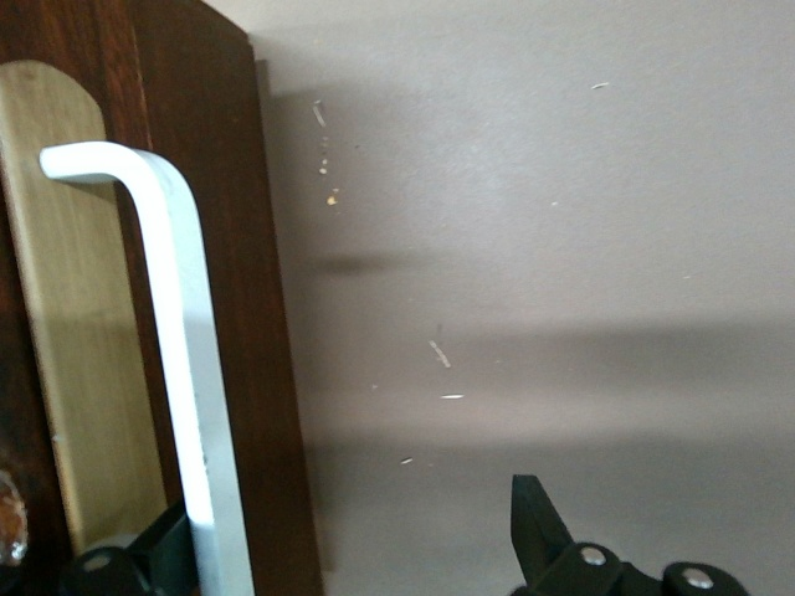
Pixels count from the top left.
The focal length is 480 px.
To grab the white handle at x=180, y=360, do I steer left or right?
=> Left
